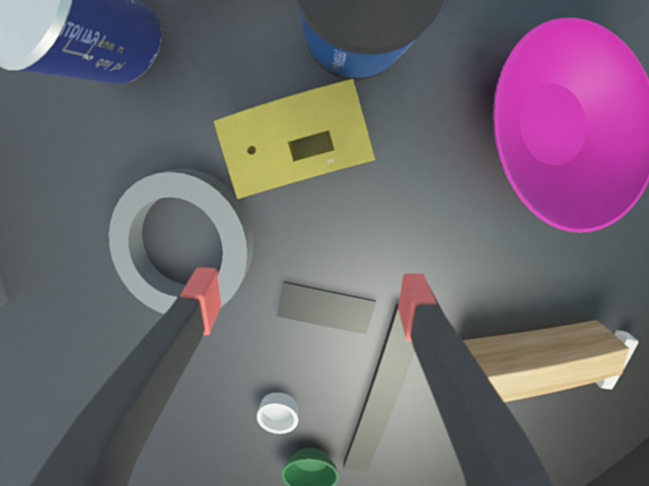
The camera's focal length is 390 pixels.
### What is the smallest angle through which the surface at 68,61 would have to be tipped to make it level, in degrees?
90

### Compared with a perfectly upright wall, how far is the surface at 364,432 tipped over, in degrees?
90

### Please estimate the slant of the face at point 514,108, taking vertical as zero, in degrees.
52

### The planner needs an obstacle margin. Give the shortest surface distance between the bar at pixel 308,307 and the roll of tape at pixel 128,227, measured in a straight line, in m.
0.029

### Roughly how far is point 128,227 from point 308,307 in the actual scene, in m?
0.151

